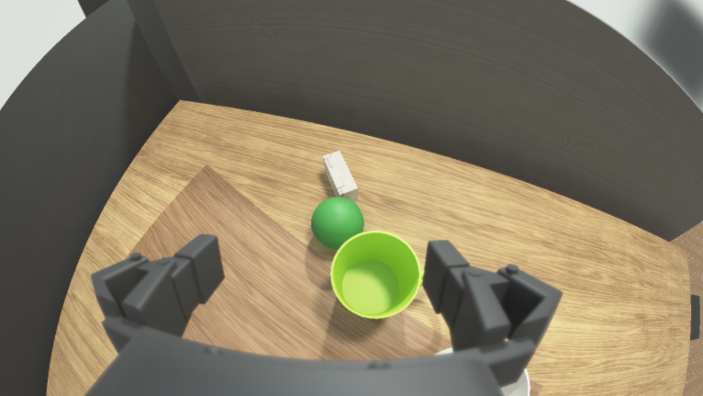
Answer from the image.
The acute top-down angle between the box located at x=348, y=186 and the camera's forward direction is 21 degrees.
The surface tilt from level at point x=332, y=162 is 1 degree.
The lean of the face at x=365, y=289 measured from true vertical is 90 degrees.
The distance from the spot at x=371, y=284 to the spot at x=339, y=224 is 0.090 m.
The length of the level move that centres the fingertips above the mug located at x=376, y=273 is 0.042 m.
